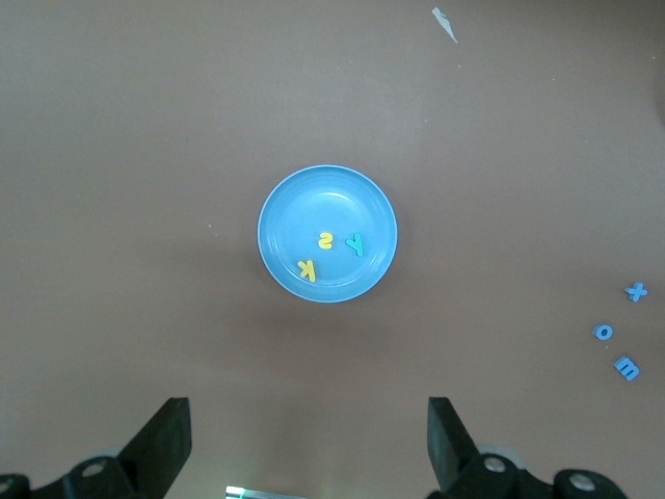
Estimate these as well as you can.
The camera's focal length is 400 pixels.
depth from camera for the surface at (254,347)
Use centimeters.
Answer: 62.8 centimeters
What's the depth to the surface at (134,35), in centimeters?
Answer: 53.9 centimeters
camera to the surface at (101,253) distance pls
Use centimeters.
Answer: 59.7 centimeters
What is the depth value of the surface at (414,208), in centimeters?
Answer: 59.0 centimeters
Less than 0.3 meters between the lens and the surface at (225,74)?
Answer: No
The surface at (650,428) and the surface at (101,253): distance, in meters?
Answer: 0.926 meters
